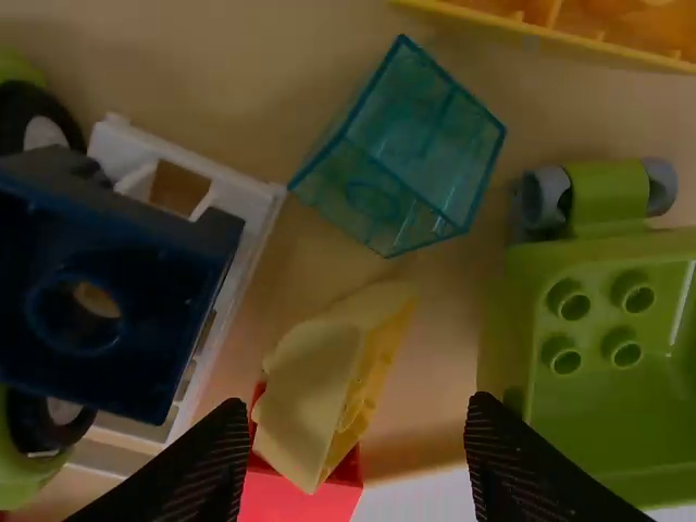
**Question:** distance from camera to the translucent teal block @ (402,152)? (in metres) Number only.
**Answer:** 0.084

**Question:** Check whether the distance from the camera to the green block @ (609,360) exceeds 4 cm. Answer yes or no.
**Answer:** Yes

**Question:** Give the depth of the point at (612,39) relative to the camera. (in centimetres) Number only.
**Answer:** 8.4

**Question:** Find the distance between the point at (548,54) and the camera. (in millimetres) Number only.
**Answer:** 101

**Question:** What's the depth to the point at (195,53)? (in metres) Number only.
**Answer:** 0.095

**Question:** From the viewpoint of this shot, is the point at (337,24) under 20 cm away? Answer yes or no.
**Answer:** Yes

